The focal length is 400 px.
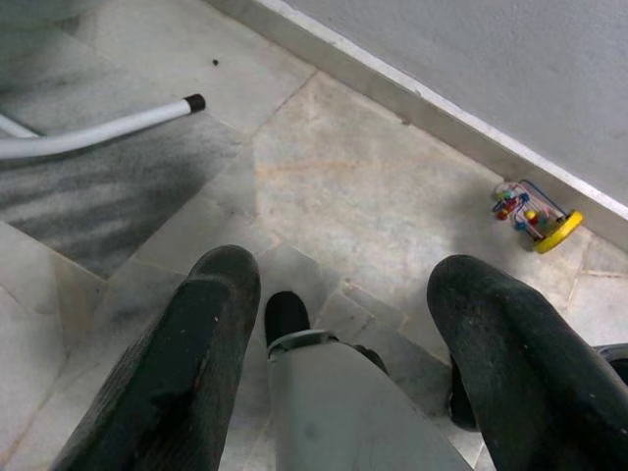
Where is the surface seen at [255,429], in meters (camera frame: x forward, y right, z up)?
(0.622, -0.096, -0.298)

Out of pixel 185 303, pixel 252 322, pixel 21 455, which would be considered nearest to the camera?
pixel 185 303

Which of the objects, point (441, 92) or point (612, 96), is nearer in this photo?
point (612, 96)

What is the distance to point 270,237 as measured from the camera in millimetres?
661

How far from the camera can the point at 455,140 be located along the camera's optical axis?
0.676 metres

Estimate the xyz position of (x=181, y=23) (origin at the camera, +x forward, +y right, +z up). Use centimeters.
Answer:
(70.1, -23.9, 37.3)

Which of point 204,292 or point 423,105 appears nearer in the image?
point 204,292

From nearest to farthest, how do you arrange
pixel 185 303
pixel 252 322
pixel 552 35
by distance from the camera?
pixel 185 303
pixel 252 322
pixel 552 35

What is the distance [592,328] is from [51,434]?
0.879 metres

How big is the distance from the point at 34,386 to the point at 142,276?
0.228 metres

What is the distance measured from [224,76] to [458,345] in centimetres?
70.3

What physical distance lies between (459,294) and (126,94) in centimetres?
73.7

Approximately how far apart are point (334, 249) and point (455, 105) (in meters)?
0.293

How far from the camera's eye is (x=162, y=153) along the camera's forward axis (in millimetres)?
670

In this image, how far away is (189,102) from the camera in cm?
65.5

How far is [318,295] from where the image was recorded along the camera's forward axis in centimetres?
65.6

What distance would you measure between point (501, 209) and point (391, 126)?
0.769 ft

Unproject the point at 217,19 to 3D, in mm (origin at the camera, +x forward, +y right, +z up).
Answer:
(705, -176, 382)

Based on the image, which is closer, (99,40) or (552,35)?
(552,35)

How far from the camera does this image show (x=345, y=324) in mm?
652

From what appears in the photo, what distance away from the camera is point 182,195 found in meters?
0.663

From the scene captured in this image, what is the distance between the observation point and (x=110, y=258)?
64.4 cm

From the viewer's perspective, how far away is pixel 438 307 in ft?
0.319
